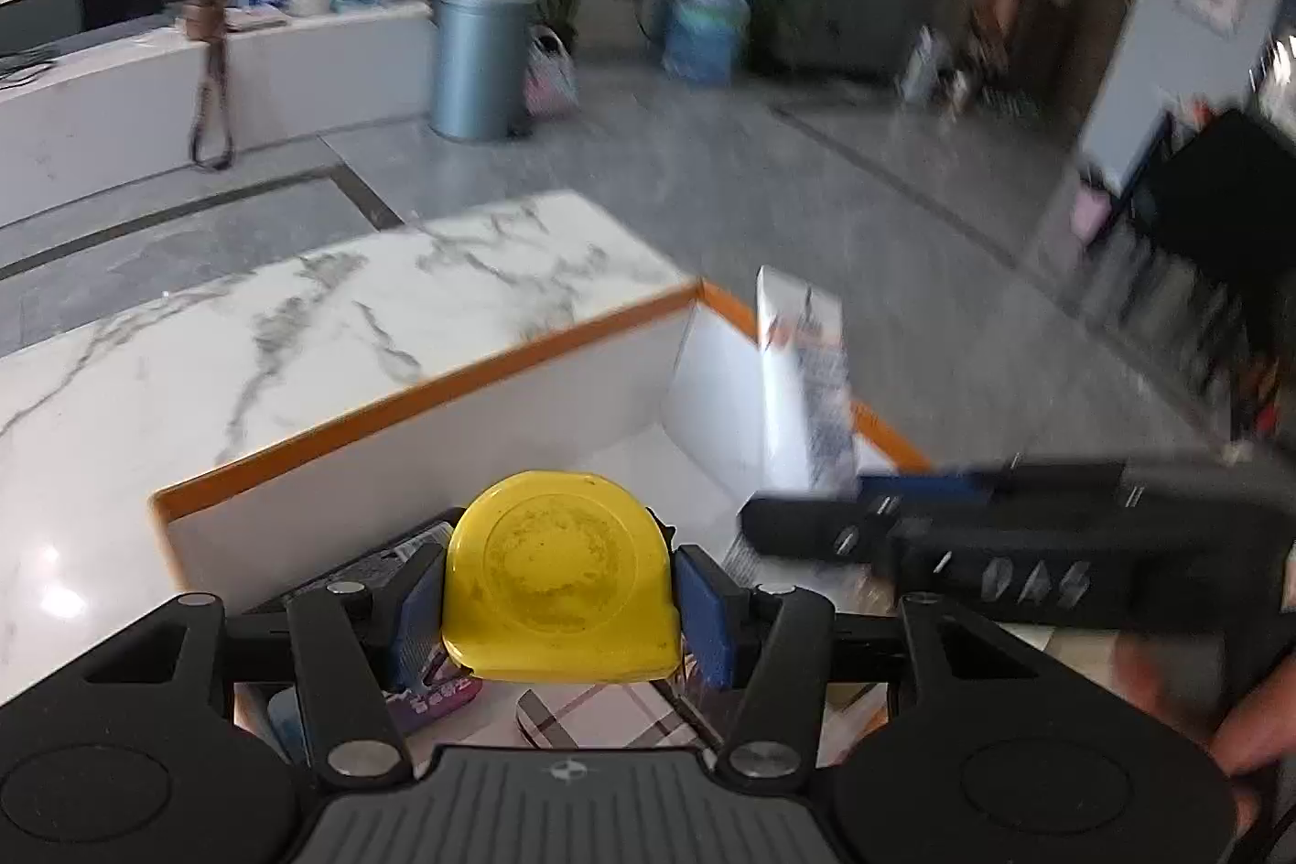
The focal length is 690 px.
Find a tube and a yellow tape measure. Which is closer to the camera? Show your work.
Tube: at (807, 372), depth ≈ 18.8 cm
Yellow tape measure: at (560, 580), depth ≈ 13.2 cm
Depths: 13.2 < 18.8
Closer to the camera: yellow tape measure
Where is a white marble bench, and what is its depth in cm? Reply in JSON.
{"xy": [107, 409], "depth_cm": 37.7}
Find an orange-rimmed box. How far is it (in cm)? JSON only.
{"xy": [418, 400], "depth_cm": 27.7}
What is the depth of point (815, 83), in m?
2.752
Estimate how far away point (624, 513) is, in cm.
13.9
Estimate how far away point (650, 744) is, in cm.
26.7
